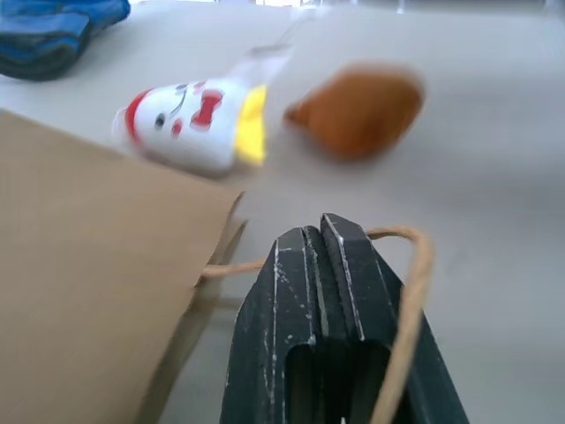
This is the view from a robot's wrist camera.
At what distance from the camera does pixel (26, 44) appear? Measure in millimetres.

417 mm, roughly.

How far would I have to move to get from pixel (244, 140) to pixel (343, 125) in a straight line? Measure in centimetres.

About 6.8 cm.

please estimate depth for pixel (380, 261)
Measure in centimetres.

Looks like 6.8 cm.

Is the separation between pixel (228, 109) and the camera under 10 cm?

No

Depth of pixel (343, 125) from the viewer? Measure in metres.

It's 0.238 m away.

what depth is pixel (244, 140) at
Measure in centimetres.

About 23.3 cm from the camera.

